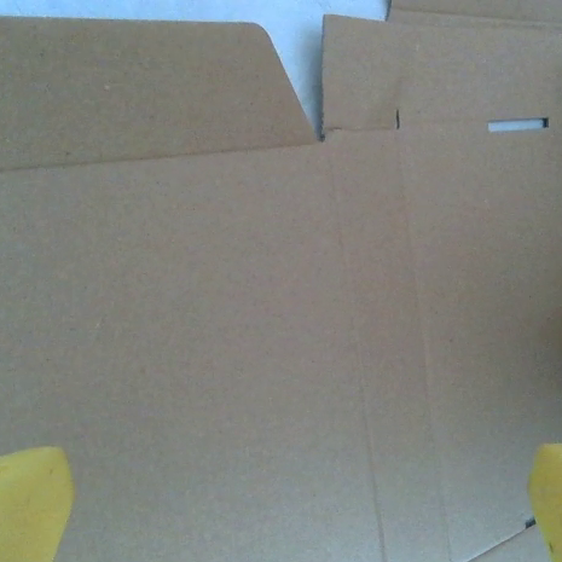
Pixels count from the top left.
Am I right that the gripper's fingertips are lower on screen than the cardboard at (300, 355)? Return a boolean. true
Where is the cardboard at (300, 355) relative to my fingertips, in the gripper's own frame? 0.1 inches to the right, then 1.1 inches down, then 3.2 inches forward
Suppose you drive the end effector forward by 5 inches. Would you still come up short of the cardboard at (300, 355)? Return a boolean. false
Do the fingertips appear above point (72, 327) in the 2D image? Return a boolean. false
